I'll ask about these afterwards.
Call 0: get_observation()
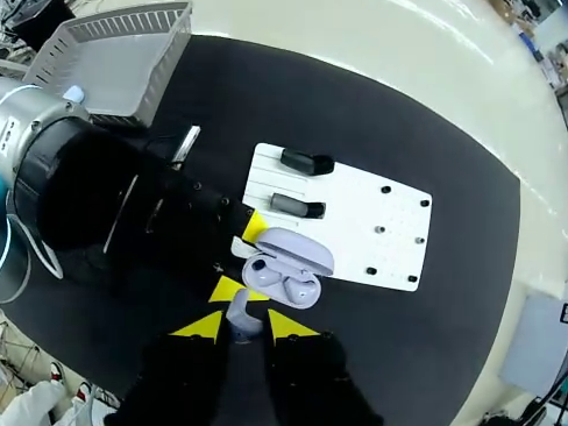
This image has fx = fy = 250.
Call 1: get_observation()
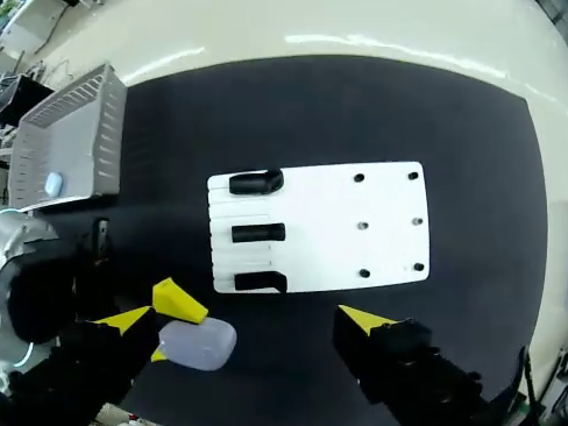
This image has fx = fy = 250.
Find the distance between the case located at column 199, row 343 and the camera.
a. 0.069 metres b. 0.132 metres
b.
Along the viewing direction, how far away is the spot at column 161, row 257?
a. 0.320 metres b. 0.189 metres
a.
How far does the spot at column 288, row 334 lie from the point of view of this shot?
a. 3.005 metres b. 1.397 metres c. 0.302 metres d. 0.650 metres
c.
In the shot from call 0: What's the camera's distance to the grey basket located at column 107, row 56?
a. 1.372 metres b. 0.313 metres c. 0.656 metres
b.
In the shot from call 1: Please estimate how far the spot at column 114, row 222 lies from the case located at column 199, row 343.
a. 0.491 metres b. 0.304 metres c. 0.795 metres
b.
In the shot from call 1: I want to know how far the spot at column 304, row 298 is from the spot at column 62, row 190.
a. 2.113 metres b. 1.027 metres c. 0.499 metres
c.
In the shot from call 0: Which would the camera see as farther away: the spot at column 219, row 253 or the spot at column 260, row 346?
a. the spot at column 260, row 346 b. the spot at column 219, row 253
a.
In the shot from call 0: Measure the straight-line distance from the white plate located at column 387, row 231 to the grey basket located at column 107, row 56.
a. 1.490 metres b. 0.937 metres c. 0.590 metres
c.
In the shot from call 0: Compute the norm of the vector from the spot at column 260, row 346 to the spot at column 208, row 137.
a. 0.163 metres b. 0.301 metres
b.
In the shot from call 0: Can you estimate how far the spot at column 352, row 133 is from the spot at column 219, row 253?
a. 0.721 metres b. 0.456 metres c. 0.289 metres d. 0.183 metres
c.
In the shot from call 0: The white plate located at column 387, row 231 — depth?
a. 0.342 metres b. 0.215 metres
a.
